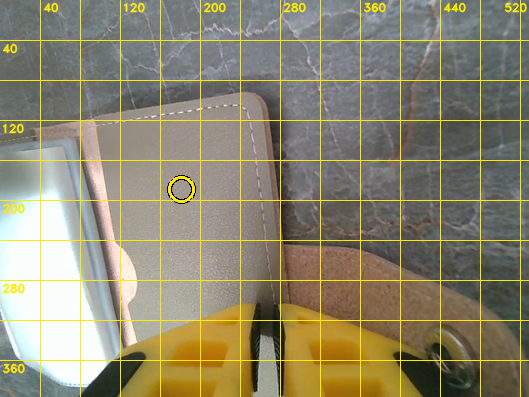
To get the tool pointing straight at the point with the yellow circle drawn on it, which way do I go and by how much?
Move 2.5 cm left and 3.3 cm up.
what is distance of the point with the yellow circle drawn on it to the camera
9.4 cm, roughly.
